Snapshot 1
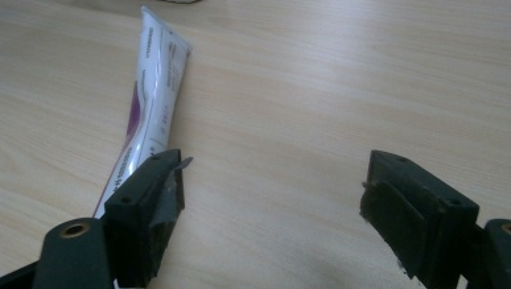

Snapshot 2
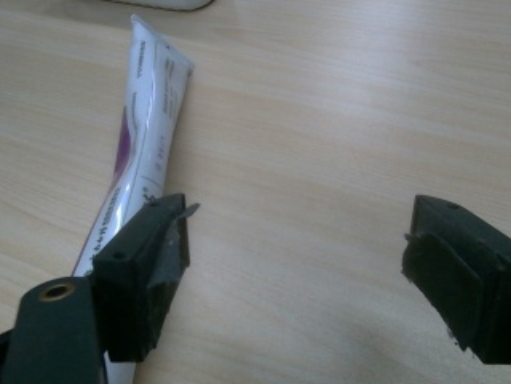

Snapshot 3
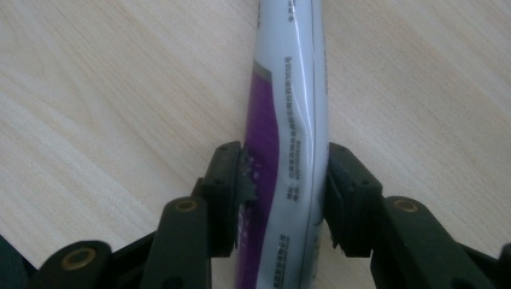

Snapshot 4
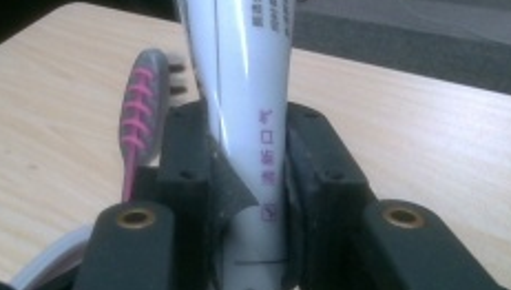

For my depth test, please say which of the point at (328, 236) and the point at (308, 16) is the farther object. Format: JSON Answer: {"estimate": "point at (308, 16)"}
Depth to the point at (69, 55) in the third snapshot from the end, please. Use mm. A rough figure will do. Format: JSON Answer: {"estimate_mm": 262}
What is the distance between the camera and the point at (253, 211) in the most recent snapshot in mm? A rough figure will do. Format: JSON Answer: {"estimate_mm": 87}
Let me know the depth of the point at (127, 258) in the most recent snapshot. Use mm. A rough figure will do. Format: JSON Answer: {"estimate_mm": 61}
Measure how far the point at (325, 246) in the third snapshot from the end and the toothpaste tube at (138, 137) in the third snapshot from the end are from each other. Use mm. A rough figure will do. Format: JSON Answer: {"estimate_mm": 94}
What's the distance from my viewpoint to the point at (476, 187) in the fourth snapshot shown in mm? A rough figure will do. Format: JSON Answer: {"estimate_mm": 292}
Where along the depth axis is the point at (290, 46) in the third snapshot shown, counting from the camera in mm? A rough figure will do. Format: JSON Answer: {"estimate_mm": 74}
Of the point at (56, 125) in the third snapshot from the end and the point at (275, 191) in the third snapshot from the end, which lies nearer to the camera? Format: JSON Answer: {"estimate": "point at (275, 191) in the third snapshot from the end"}
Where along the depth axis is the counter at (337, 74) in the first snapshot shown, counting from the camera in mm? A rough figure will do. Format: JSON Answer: {"estimate_mm": 211}
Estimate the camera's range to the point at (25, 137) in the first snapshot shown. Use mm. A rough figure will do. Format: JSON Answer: {"estimate_mm": 185}
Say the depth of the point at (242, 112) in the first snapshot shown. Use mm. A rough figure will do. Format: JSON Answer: {"estimate_mm": 191}
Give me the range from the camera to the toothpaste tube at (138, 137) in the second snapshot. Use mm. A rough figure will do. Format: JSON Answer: {"estimate_mm": 152}
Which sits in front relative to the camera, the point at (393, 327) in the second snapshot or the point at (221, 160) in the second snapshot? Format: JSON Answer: {"estimate": "point at (393, 327) in the second snapshot"}
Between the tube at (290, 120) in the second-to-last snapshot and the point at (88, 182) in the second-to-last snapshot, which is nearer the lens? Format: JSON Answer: {"estimate": "tube at (290, 120) in the second-to-last snapshot"}
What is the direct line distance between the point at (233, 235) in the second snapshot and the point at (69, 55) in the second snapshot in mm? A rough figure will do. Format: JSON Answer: {"estimate_mm": 207}
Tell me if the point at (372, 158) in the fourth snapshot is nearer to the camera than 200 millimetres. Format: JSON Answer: {"estimate": false}
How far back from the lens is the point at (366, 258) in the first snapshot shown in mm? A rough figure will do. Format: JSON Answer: {"estimate_mm": 132}
